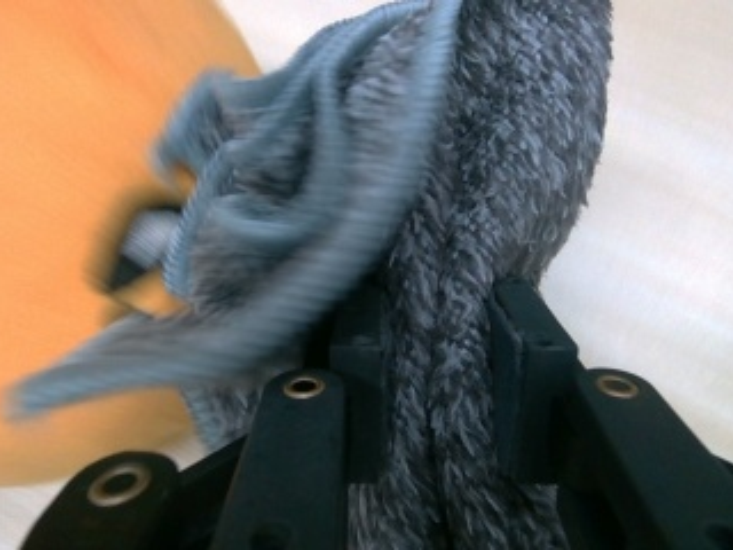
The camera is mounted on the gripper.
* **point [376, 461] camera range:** 3.0 in.
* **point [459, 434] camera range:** 3.3 in.
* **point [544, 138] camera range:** 3.6 in.
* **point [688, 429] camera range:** 2.3 in.
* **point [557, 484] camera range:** 2.9 in.
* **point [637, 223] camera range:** 7.2 in.
